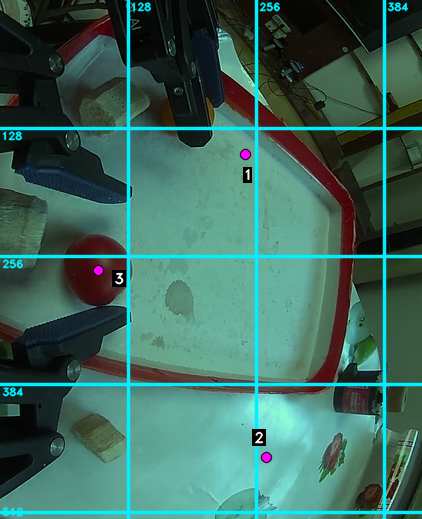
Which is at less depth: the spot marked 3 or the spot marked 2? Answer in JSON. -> {"value": "spot marked 3"}
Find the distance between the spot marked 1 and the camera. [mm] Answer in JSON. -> {"value_mm": 216}
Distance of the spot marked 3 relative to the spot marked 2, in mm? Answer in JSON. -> {"value_mm": 217}
